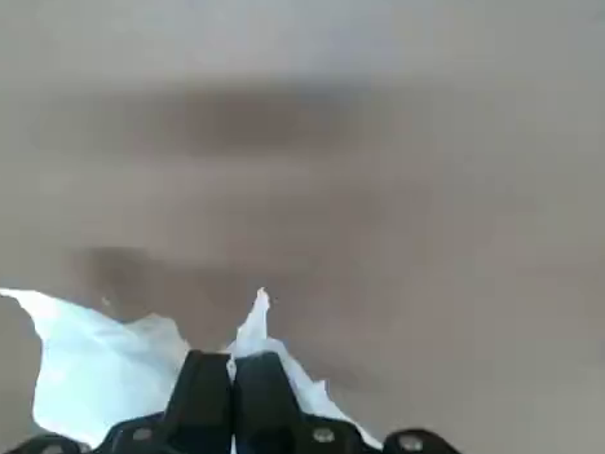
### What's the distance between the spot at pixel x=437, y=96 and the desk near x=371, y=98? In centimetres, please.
approximately 3.0 centimetres

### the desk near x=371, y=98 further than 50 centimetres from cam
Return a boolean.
false

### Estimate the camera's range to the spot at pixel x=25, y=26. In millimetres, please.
approximately 205 millimetres

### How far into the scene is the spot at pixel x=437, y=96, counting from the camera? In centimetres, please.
approximately 23.1 centimetres

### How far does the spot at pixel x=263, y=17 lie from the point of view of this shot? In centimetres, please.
approximately 21.2 centimetres

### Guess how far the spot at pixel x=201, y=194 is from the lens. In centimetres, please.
approximately 23.6 centimetres

